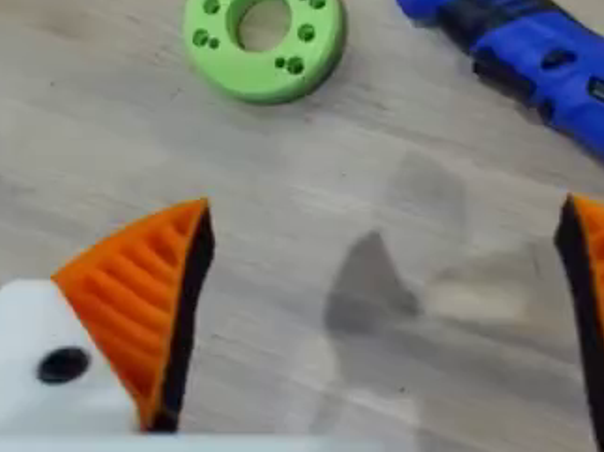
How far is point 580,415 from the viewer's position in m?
0.35

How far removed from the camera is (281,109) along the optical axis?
1.291ft

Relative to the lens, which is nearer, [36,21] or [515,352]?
[515,352]

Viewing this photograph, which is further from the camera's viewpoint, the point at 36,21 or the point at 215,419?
the point at 36,21

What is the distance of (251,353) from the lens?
0.39m

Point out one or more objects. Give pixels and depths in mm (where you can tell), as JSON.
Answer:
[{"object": "green ring", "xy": [266, 21]}, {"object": "screwdriver", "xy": [584, 81], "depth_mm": 314}]

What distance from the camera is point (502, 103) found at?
0.36 m

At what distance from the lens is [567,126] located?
1.077 feet

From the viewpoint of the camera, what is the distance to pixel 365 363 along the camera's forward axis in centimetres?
37.6

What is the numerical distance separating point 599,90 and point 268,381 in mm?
233

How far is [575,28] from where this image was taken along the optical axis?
1.057 feet

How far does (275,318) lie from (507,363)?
5.06 inches

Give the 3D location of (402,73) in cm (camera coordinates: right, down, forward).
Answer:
(5.7, -8.6, 37.8)

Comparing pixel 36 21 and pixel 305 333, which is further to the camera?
pixel 36 21

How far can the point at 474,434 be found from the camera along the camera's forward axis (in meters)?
0.36

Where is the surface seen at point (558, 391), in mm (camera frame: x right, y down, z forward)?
(134, 87, 352)

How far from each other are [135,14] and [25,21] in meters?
0.07

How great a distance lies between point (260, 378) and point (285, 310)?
39 millimetres
